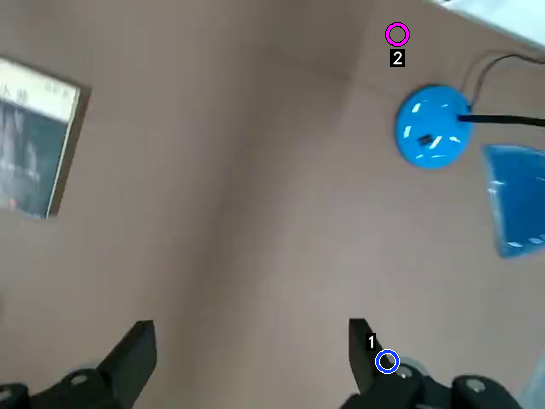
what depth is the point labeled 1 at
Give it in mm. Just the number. 106
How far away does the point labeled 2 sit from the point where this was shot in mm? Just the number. 525
